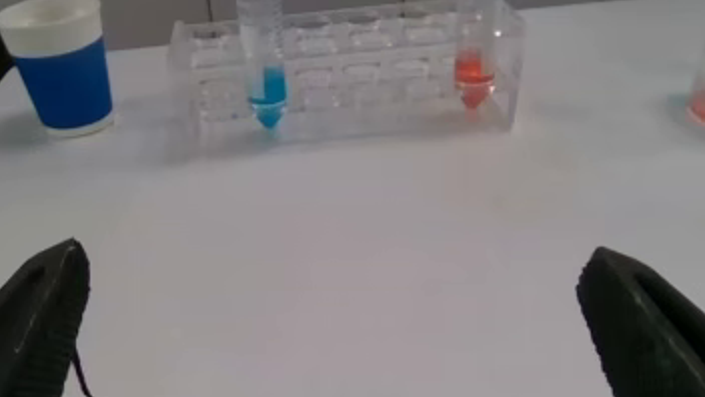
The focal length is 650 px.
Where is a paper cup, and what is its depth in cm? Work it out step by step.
Position in the image: (51, 27)
Endpoints: (19, 71), (104, 60)
Apparent size = √((104 - 19)² + (71 - 60)²) = 86 px
Real size ≈ 6.2 cm
Distance from the camera = focal length · real size / apparent size = 650 · 6.2 / 86 = 46.9 cm
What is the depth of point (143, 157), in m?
0.476
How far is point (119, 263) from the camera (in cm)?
38.0
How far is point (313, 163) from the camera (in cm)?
44.9
